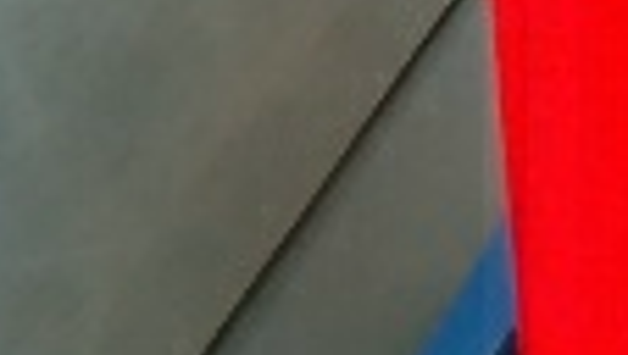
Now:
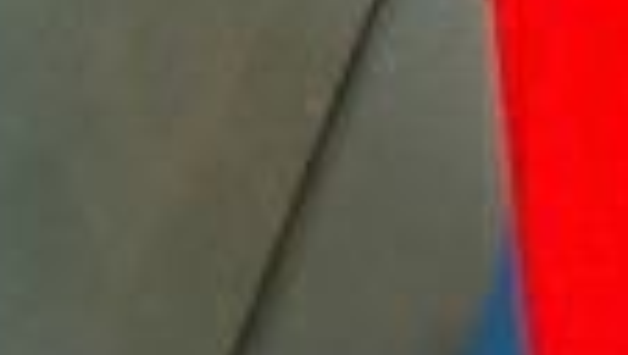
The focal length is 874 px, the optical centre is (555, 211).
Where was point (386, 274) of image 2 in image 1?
[409, 236]
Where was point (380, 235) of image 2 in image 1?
[412, 202]
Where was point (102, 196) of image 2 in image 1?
[191, 98]
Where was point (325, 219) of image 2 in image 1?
[370, 174]
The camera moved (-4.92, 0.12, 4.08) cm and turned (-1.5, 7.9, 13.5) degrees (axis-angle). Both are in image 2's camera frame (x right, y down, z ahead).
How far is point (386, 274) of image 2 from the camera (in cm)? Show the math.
In image 1: (409, 236)
Lens distortion: small, but non-square pixels can throw off triangulation
Estimated depth ≈ 32.9 cm
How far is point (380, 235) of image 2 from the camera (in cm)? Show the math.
In image 1: (412, 202)
Lens distortion: small
Without the rotation = (412, 202) rotated by (1.5, -7.9, -13.5) degrees = (285, 228)
Disparity in x = 285 − 380 = -95 px
Pixels from centre = 285 − 555 = -270 px
Depth = (focal length × move right − pixels from centre × move ahead) / disparity = (874 × (-4.92) − (-270) × 4.08) / (-95) = (-4300.08 − (-1101.6)) / (-95) = -3198.48 / (-95) = 33.7 cm
